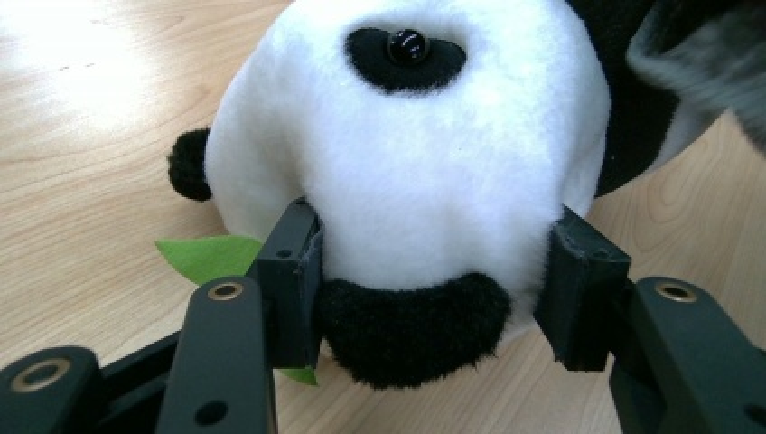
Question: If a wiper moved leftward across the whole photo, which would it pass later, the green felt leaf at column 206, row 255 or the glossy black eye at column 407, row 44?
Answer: the green felt leaf

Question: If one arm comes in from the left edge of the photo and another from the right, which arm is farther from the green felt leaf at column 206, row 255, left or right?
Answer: right

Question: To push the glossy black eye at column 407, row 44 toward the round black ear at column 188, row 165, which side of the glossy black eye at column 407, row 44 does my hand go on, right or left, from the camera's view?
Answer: right

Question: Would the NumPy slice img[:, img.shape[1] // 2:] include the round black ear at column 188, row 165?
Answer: no

